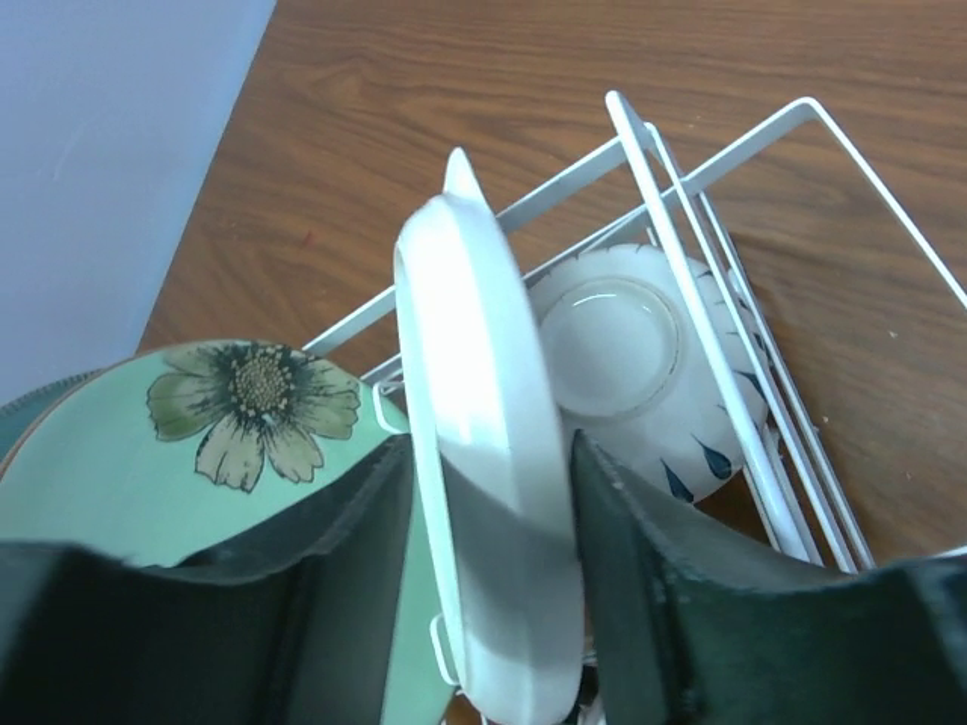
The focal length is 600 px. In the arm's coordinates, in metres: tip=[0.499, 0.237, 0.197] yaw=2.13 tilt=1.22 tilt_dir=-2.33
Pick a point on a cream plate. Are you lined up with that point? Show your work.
Cream plate: at (467, 331)
Going straight down, the gripper lands at: (489, 443)
Error right in the image ≈ 0.008 m (as if seen from straight overhead; perspective puts the point's pixel left of the landing spot)
Error up in the image ≈ 0.022 m
Image right, in the arm's axes = (cos(yaw), sin(yaw)) = (cos(2.13), sin(2.13)) = (-0.531, 0.848)
Image up, in the arm's axes = (-sin(yaw), cos(yaw)) = (-0.848, -0.531)
Move = error right × image right + error up × image up = 0.008 × (-0.531, 0.848) + 0.022 × (-0.848, -0.531) = (-0.023, -0.005) m
New position = tip + move = (0.499, 0.237) + (-0.023, -0.005) = (0.476, 0.232) m
Distance to move = √((-0.023)² + (-0.005)²) = 0.024 m
Lined up (within 0.02 m)? 0.024 ≥ 0.02, so no
